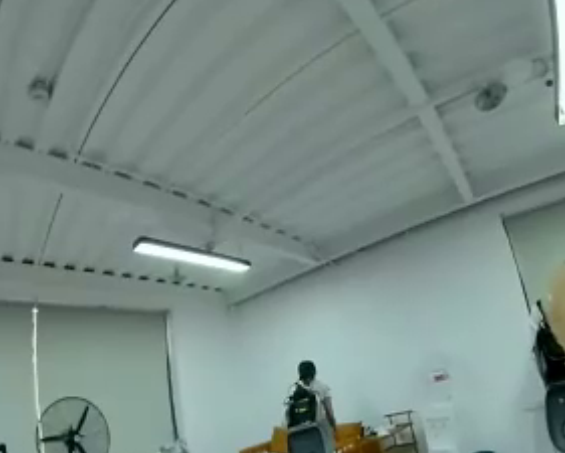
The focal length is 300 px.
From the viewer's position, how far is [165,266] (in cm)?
374.3

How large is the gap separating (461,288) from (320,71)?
229.5cm

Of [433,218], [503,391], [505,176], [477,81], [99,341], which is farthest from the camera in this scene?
[99,341]

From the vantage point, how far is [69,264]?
10.688 ft

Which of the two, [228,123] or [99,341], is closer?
[228,123]

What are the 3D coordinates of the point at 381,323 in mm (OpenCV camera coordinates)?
(1074, 1027, 3072)

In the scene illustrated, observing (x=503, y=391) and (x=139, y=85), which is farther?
(x=503, y=391)

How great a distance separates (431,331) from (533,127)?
2083 millimetres

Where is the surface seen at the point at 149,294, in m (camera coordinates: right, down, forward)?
(-1.808, 0.830, 3.988)

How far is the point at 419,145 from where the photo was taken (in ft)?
7.450

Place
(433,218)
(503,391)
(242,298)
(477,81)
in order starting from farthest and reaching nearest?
(242,298) > (433,218) > (503,391) > (477,81)

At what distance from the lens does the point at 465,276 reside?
263.7cm

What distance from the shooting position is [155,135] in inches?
80.24

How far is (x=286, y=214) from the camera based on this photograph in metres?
3.042

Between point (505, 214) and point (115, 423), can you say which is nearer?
point (505, 214)

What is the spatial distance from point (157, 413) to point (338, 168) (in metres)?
3.603

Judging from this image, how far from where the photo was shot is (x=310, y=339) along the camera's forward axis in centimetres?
363.8

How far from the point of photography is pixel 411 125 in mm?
2094

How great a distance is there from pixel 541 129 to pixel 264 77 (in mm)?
2090

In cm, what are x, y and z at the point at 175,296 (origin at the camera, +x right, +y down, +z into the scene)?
(-154.7, 93.6, 427.3)

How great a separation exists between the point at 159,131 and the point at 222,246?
1762 mm

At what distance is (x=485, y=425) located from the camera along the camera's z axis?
6.303 ft

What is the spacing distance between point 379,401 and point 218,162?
9.125 feet
